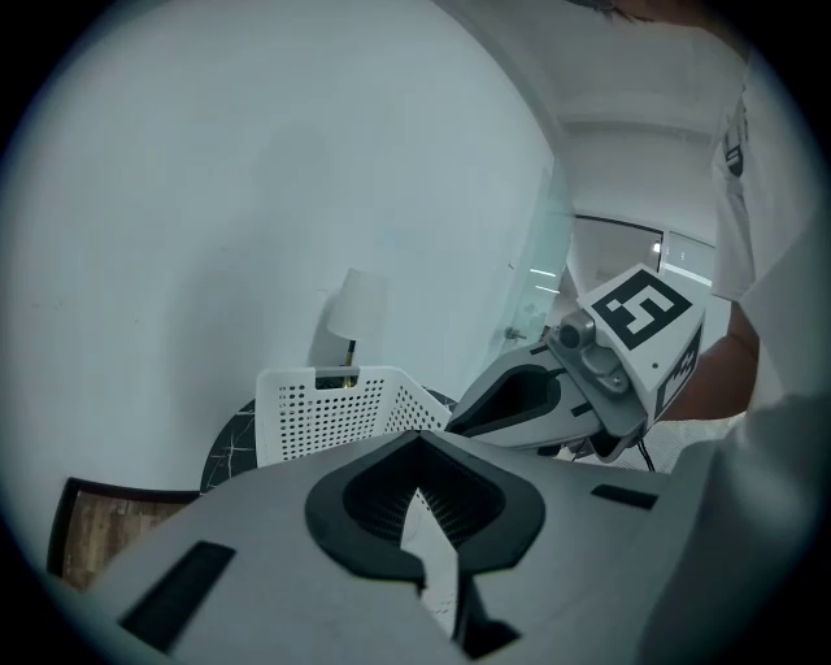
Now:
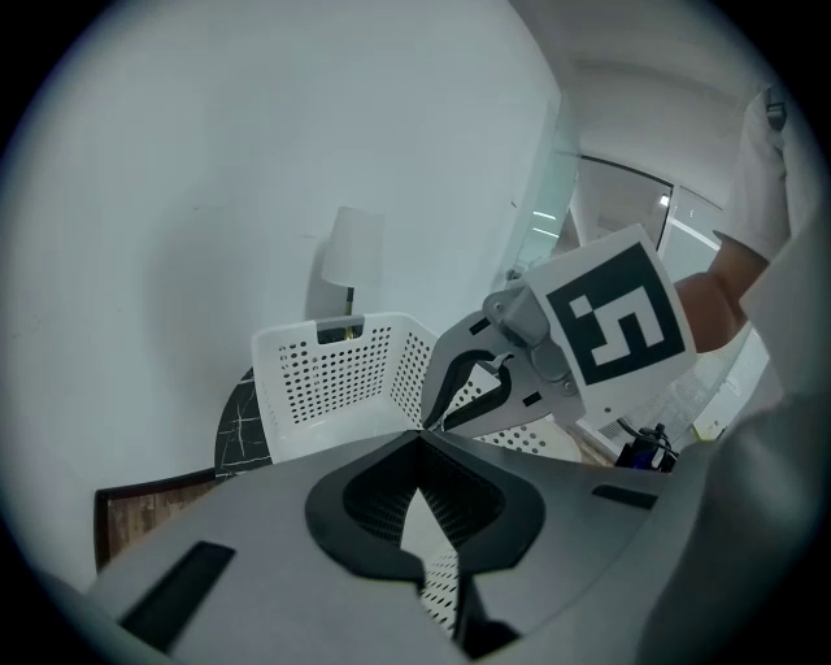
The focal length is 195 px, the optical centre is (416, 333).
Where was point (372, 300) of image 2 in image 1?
[371, 353]
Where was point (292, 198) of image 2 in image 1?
[309, 254]
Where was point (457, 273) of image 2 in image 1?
[456, 330]
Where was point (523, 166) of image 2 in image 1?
[520, 230]
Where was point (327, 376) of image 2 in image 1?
[320, 419]
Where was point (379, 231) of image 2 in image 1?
[382, 292]
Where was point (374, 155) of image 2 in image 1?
[383, 222]
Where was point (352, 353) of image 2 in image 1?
[345, 401]
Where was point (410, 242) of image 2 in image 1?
[412, 301]
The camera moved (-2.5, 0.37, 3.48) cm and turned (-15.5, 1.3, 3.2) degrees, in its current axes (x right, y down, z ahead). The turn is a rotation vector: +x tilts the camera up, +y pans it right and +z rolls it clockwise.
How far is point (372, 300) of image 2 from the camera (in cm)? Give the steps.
Match in image 1: (371, 353)
Lens distortion: small
With the camera's turn undone = (371, 353) rotated by (15.5, -1.3, -3.2) degrees = (366, 303)
Disparity in x = 366 - 372 = -6 px, too small to triangulate
Depth by eye ~ 70.9 cm
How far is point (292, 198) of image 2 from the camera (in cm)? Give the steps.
Match in image 1: (309, 254)
Lens distortion: too large to triangulate
Depth by eye ~ 38.0 cm
